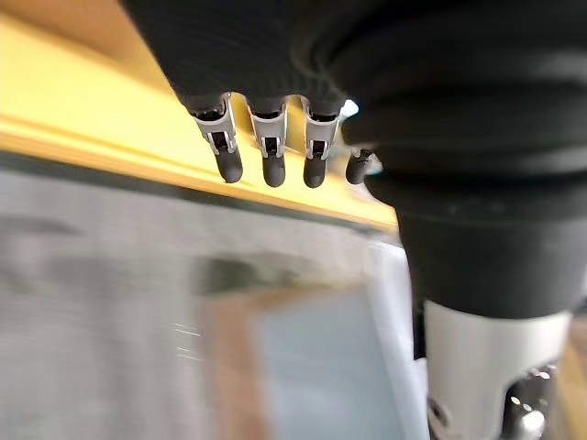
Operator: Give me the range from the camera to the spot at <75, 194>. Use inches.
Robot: ~18.0 inches
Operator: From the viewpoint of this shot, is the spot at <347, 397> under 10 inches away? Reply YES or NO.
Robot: NO
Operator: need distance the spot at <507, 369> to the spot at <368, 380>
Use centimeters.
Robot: ~32.0 centimeters
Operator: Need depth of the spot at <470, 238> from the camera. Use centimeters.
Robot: ~7.2 centimeters
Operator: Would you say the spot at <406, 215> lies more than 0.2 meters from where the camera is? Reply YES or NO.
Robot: NO
